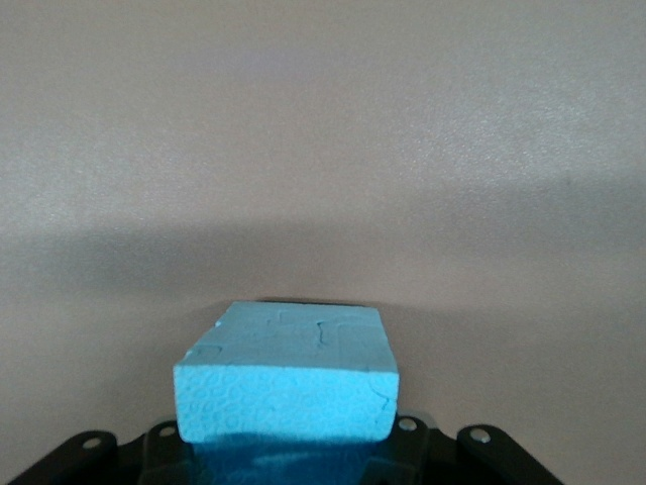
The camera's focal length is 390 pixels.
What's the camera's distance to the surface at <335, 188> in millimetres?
165 millimetres.
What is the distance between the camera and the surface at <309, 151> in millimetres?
163 millimetres.
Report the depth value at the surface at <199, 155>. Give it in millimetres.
165 millimetres.
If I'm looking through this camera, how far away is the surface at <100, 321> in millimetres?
175 millimetres.
